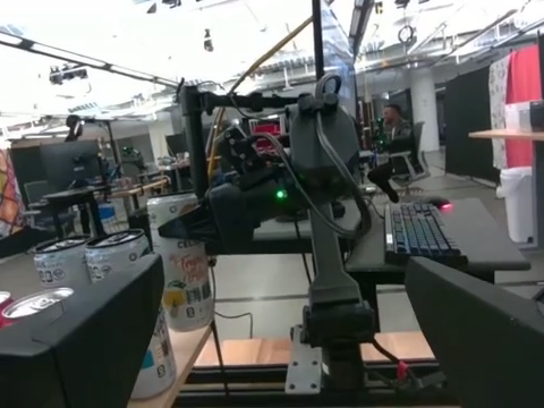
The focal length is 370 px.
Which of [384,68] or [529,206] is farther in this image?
[384,68]

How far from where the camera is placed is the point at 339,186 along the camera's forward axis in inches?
14.62

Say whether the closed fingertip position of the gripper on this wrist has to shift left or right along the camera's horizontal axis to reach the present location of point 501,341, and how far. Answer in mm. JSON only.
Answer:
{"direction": "right", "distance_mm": 41}

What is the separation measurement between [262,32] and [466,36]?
2698 millimetres

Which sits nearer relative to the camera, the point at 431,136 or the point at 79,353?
the point at 79,353

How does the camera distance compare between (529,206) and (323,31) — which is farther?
(529,206)

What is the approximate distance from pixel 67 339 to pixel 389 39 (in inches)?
220.39

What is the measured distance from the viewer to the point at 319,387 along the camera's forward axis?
0.51 metres

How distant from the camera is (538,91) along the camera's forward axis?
11.556ft

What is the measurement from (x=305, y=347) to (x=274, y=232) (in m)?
0.34

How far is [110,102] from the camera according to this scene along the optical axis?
4971 millimetres

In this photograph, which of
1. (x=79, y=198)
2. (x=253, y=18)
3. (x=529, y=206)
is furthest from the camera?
(x=253, y=18)

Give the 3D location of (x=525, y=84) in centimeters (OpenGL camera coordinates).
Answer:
(245.6, 116.3, -368.0)

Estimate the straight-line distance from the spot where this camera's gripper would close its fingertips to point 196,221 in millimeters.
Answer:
277

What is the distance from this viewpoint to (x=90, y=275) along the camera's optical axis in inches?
12.89

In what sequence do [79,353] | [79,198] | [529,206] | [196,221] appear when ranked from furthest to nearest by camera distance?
1. [79,198]
2. [529,206]
3. [196,221]
4. [79,353]

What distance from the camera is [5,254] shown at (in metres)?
4.94

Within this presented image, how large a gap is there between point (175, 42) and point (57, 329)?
5.33m

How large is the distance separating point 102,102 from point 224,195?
17.597ft

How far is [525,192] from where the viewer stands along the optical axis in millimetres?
2953

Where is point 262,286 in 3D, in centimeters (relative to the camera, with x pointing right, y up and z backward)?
(-8.2, -65.9, -294.3)

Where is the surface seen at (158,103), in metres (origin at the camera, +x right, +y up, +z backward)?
(-1.607, 1.410, -5.083)

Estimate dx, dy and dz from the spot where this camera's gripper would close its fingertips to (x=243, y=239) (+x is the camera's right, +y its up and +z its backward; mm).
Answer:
(-31, -12, -221)

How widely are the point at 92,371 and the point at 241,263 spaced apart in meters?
3.50

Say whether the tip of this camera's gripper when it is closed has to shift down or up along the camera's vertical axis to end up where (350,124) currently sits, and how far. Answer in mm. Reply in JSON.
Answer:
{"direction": "up", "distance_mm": 91}

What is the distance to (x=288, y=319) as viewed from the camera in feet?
7.83

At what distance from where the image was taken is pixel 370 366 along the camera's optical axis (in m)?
0.54
